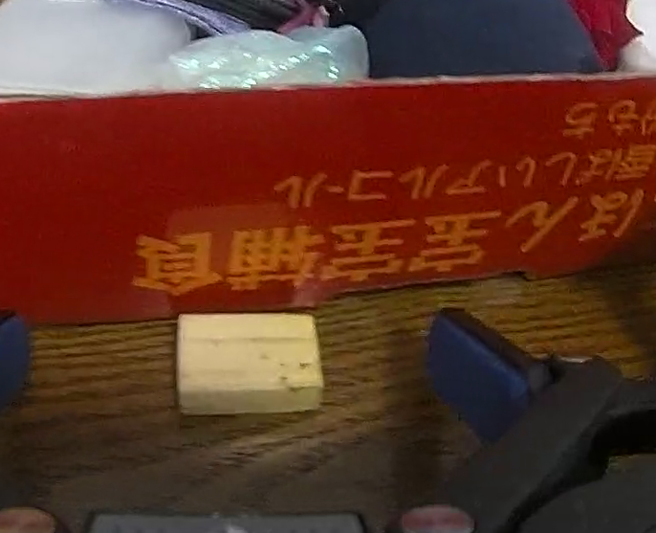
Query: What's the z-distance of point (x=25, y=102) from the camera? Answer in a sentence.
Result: It's about 11.5 centimetres away.
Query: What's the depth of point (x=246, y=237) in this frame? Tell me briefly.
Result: About 15.4 centimetres from the camera.
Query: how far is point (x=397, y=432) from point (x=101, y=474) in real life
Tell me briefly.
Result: Just about 6.6 centimetres.
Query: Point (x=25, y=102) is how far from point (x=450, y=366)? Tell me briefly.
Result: Approximately 9.3 centimetres.
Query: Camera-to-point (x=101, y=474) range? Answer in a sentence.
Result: Its depth is about 14.5 centimetres.
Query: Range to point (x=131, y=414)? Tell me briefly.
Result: About 15.6 centimetres from the camera.
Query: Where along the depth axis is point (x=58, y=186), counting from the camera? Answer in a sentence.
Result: I'd say 13.1 centimetres.
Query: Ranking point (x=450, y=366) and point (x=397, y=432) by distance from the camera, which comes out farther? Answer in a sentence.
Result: Point (x=397, y=432) is further away.
